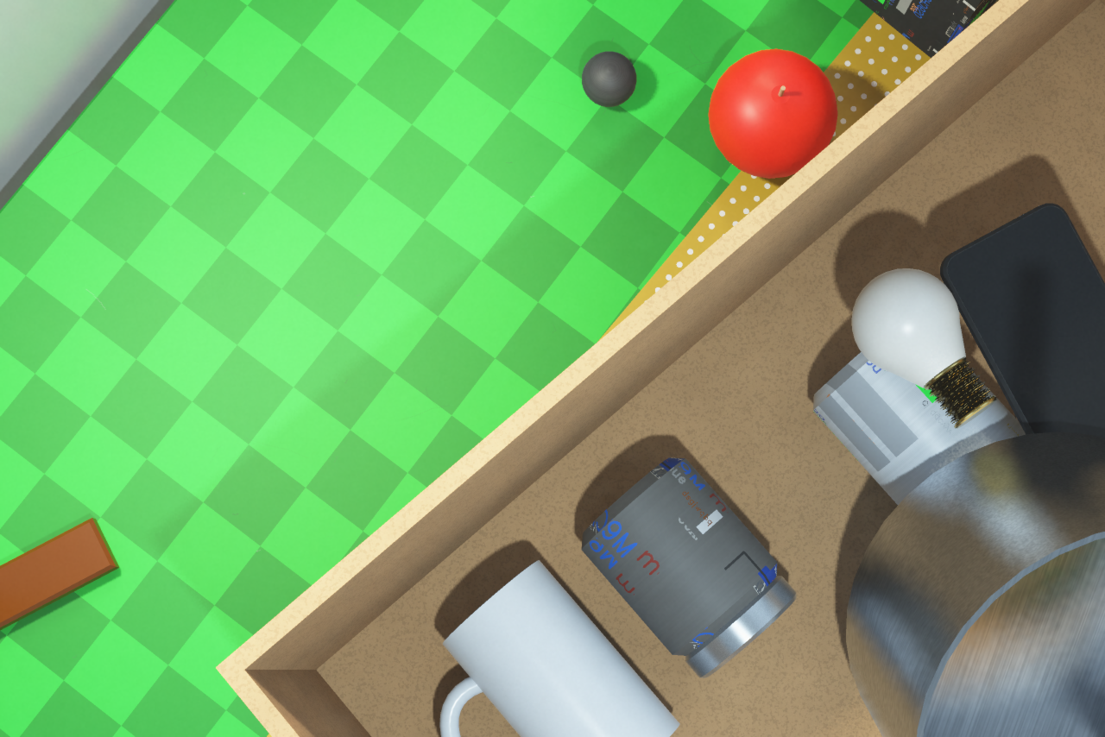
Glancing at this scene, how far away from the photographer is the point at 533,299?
952mm

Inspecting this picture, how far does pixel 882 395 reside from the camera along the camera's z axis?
2.841 ft

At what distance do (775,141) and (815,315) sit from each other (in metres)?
0.10

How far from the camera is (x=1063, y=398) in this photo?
85.7 centimetres

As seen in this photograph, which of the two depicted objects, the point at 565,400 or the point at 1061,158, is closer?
the point at 565,400

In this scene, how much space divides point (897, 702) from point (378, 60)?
464 mm

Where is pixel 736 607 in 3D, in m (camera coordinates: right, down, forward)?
(0.092, 0.120, 0.850)

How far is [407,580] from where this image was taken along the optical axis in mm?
875

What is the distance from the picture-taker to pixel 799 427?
0.94 meters

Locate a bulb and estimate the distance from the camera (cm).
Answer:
[919, 339], 82.0 cm

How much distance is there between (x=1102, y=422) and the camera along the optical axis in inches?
33.76

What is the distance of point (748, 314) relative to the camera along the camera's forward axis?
3.110 feet

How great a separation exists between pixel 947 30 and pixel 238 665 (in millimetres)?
519

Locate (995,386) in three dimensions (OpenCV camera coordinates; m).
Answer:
(0.245, 0.010, 0.941)

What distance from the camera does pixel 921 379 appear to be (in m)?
0.83

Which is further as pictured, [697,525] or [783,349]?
[783,349]

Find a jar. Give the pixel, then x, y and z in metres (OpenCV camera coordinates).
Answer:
(688,566), at (0.068, 0.099, 0.851)

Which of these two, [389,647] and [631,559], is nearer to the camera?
[631,559]

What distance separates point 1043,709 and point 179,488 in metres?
0.48
